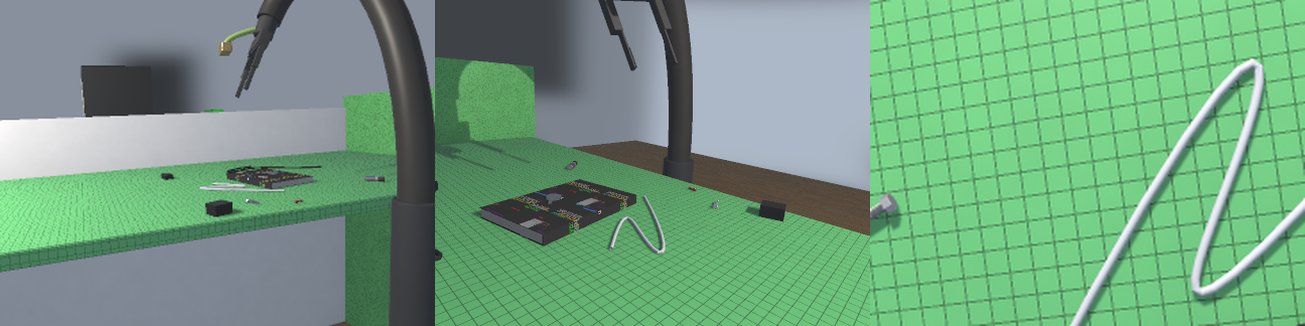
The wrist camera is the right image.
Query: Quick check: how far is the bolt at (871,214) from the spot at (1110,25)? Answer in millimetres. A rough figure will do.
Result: 170 mm.
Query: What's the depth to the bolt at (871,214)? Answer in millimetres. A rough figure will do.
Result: 366 mm.
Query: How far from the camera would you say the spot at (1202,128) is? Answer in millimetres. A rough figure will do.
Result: 347 mm.
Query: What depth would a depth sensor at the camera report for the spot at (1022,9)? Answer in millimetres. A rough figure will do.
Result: 368 mm.
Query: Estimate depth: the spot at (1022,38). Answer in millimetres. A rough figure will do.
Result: 367 mm.
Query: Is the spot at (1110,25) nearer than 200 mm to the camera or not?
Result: No.
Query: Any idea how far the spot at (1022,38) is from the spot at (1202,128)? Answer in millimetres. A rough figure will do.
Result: 111 mm.
